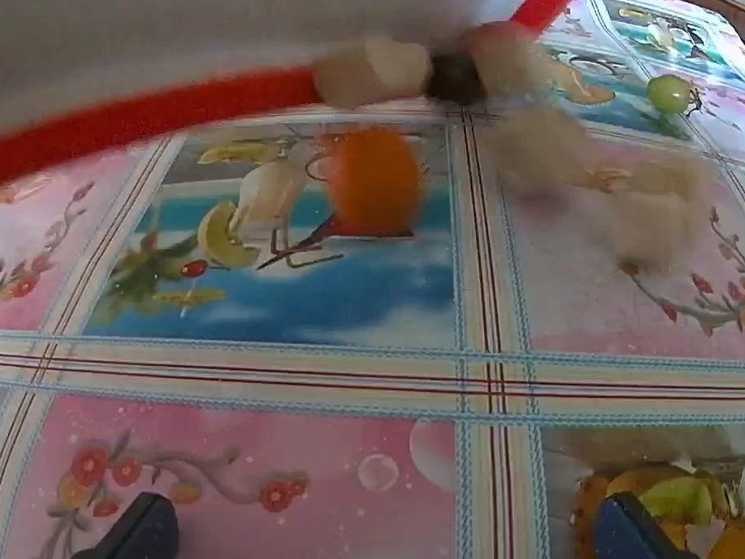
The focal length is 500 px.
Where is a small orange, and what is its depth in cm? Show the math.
Pixel: (375, 184)
Opposite edges: (327, 181), (421, 181)
Size in pixels = 421 − 327 = 94 px
Physical size ≈ 3.2 cm
Depth = focal length × physical size ÷ size in pixels = 500 × 3.2 ÷ 94 = 17.0 cm
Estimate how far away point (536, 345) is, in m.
0.141
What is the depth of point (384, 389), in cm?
13.3
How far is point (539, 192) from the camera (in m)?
0.183
